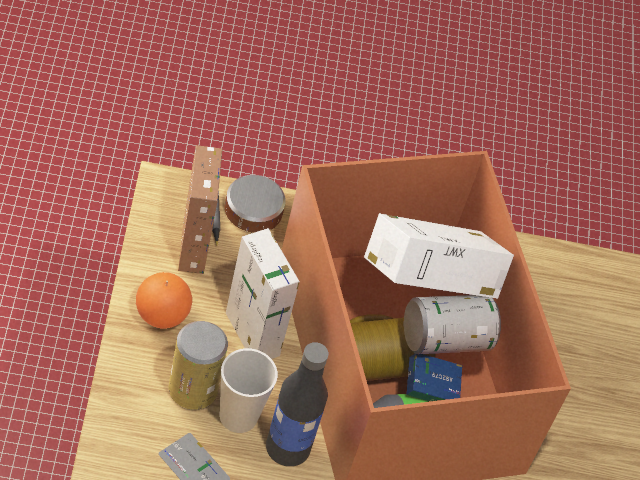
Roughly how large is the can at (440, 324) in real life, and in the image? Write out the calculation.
Actual size ~ 12.5 cm
Edges: (404, 326), (500, 322)
Apparent size = sqrt((500 - 404)**2 + (326 - 322)**2) = 96 px
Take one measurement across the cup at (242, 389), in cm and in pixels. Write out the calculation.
Actual size ~ 6.4 cm
Edges: (221, 389), (271, 391)
Apparent size = sqrt((271 - 221)**2 + (391 - 389)**2) = 50 px
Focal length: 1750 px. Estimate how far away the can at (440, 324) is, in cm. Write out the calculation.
Depth = focal length * actual size / apparent size = 1750 * 12.5 / 96 = 227.9 cm
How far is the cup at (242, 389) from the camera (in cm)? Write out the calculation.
Depth = focal length * actual size / apparent size = 1750 * 6.4 / 50 = 224.0 cm
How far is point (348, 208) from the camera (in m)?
2.409
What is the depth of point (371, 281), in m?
2.489
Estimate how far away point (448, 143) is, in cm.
375.2
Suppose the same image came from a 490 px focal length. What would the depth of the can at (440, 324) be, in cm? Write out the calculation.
Depth = focal length * actual size / apparent size = 490 * 12.5 / 96 = 63.8 cm
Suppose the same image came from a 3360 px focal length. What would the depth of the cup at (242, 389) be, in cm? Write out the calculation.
Depth = focal length * actual size / apparent size = 3360 * 6.4 / 50 = 430.1 cm
